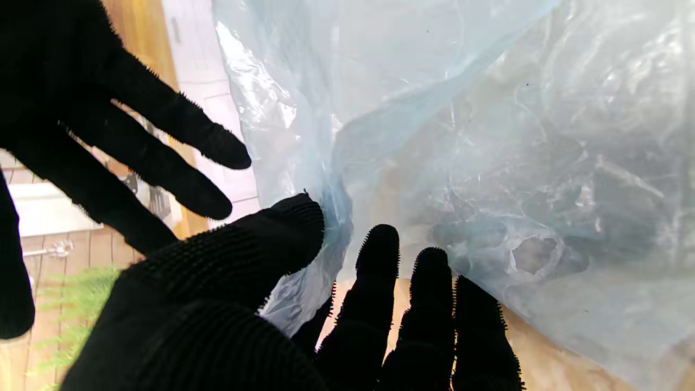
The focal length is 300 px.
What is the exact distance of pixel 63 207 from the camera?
1.565 feet

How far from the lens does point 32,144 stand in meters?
0.12

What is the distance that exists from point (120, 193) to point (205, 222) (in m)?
0.41

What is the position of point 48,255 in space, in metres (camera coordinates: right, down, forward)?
(-0.423, 0.072, 0.424)

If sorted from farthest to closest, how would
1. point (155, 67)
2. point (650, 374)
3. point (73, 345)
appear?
point (155, 67) → point (73, 345) → point (650, 374)

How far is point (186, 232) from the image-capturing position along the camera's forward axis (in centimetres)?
51.4

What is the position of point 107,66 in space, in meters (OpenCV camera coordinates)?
(-0.102, -0.061, 0.129)

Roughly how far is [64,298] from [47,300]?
0.02m

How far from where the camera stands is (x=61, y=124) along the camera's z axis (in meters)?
0.13

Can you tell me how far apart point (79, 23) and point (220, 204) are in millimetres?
95

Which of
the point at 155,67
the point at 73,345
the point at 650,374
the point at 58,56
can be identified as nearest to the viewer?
the point at 650,374

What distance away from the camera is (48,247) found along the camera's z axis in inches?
16.95

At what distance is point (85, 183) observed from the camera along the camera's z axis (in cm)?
12.9

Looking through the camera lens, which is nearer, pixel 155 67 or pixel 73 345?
pixel 73 345

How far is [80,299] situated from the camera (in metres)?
0.40

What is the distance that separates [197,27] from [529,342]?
3.076 ft

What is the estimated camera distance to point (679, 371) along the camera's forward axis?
8.4cm

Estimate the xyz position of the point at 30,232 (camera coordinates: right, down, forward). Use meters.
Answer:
(-0.461, 0.040, 0.435)

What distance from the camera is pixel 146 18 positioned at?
0.73 meters

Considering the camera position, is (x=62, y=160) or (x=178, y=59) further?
(x=178, y=59)

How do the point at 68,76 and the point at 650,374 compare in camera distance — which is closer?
the point at 650,374

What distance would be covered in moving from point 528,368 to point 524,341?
0.040 feet

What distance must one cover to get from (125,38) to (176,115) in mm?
757
